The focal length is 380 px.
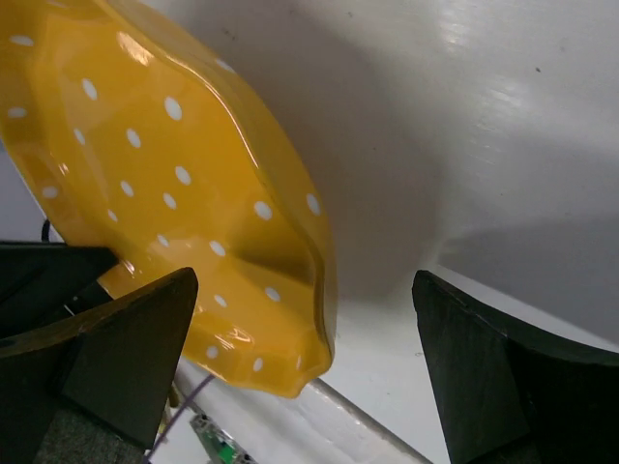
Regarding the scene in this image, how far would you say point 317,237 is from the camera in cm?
12.5

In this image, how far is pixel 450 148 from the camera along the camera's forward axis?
12.3 centimetres

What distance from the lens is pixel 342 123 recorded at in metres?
0.144

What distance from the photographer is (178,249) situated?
18.6 cm

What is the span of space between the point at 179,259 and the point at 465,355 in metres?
0.144

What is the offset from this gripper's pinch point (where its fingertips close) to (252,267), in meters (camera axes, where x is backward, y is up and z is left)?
(-0.007, 0.003, 0.021)

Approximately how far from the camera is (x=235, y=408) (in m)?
0.555

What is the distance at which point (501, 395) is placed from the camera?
7.7 cm

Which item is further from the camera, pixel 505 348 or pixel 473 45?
pixel 473 45

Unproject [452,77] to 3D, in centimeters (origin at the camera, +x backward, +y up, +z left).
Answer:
(-11.0, 4.4, -3.9)

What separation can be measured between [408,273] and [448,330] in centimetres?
6.1

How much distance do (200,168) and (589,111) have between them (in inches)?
4.72

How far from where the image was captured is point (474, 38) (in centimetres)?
10.1

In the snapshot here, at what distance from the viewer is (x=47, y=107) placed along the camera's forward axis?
6.94 inches

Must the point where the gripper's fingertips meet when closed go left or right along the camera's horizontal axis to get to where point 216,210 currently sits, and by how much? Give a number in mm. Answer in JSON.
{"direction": "left", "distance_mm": 34}

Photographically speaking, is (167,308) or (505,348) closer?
(505,348)

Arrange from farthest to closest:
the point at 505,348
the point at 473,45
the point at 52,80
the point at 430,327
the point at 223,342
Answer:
the point at 223,342 > the point at 52,80 > the point at 430,327 > the point at 473,45 > the point at 505,348

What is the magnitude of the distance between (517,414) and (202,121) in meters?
0.115

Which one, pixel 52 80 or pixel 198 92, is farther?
pixel 52 80

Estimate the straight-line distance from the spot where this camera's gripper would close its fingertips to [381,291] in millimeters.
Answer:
55

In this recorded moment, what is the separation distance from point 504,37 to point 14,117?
0.210 m

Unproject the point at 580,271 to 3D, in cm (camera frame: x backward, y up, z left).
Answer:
(-11.9, -1.3, -8.3)

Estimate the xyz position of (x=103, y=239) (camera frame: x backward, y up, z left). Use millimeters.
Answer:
(-227, -6, 128)

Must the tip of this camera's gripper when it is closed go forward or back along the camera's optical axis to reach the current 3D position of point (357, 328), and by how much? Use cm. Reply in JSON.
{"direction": "forward", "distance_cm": 7.3}

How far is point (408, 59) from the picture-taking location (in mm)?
115

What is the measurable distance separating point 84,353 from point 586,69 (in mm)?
131

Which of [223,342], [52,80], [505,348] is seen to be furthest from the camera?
[223,342]
